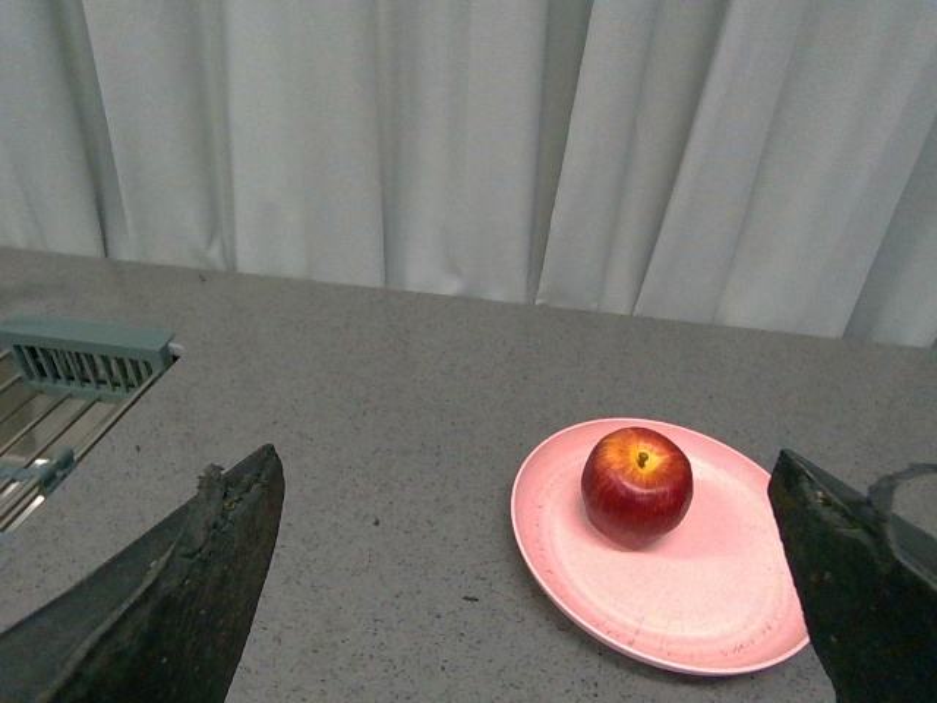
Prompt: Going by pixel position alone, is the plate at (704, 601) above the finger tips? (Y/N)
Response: N.

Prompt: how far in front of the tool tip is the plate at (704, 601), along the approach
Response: 7.3 in along the approach axis.

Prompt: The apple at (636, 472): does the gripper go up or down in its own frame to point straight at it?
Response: The gripper should go down.

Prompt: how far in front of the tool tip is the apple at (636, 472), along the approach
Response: 9.2 in along the approach axis.

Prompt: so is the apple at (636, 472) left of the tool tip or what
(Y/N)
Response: N

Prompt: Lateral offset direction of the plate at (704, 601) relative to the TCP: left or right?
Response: I'd say right.

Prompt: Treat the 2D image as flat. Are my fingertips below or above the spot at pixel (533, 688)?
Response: In the 2D image, the fingertips are above the spot at pixel (533, 688).

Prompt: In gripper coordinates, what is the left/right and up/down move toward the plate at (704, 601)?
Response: Move 6.1 in right and 10.9 in down.

